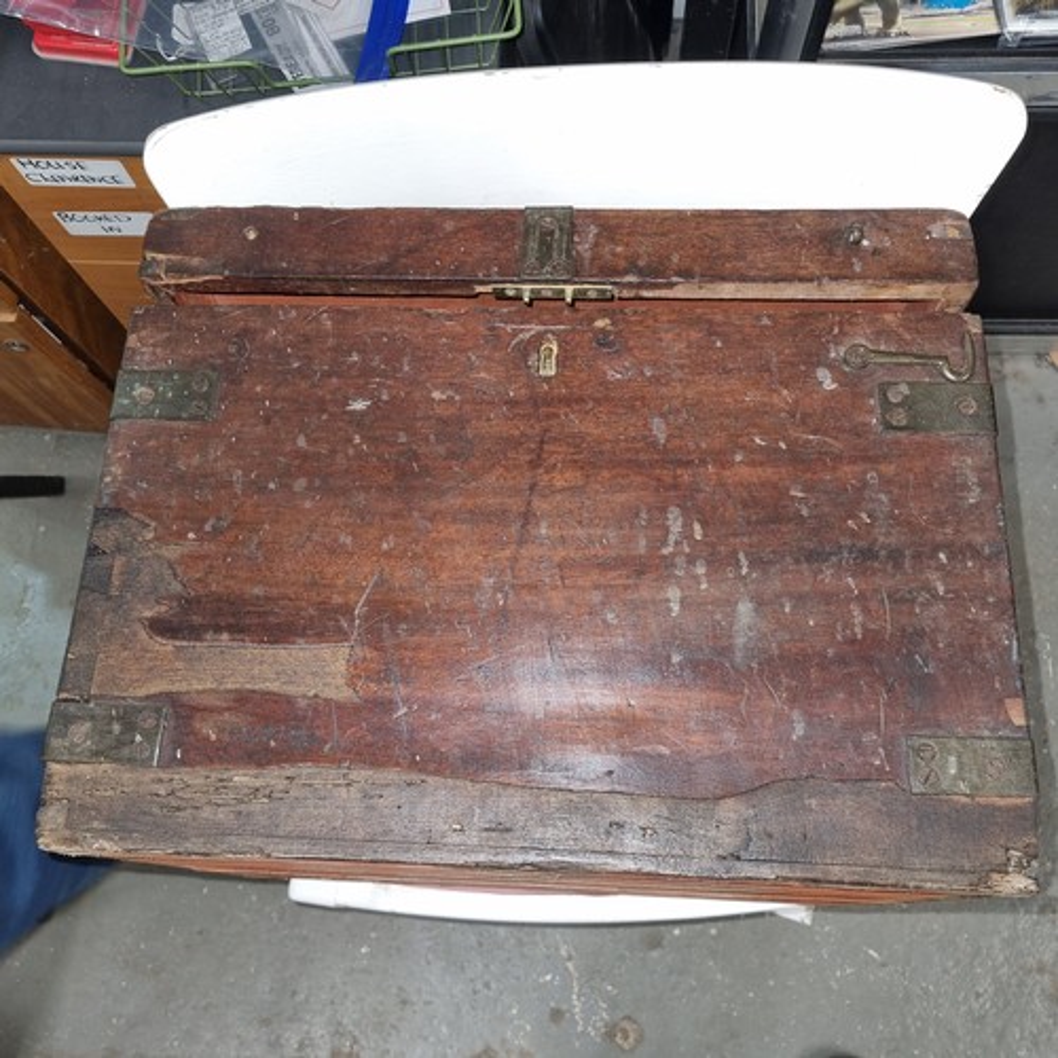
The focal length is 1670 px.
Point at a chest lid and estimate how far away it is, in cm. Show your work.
Position in the image: (551, 557)
Edge pixels: (94, 549), (1008, 566)
Apparent size = sqrt((1008 - 94)**2 + (566 - 549)**2) = 914 px
Actual size ~ 44.9 cm
Distance from the camera = focal length * actual size / apparent size = 1670 * 44.9 / 914 = 82.0 cm
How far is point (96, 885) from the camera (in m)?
1.255
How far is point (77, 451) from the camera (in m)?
1.392
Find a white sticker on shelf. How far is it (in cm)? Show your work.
Position in the image: (75, 172)
Edge pixels: (11, 163), (134, 180)
Apparent size = sqrt((134 - 11)**2 + (180 - 163)**2) = 124 px
Actual size ~ 7.8 cm
Distance from the camera = focal length * actual size / apparent size = 1670 * 7.8 / 124 = 105.0 cm
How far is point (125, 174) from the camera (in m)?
1.042
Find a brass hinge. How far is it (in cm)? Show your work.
Position in the image: (972, 767)
Edge pixels: (908, 762), (1035, 773)
Apparent size = sqrt((1035 - 908)**2 + (773 - 762)**2) = 127 px
Actual size ~ 6.0 cm
Distance from the camera = focal length * actual size / apparent size = 1670 * 6.0 / 127 = 78.9 cm
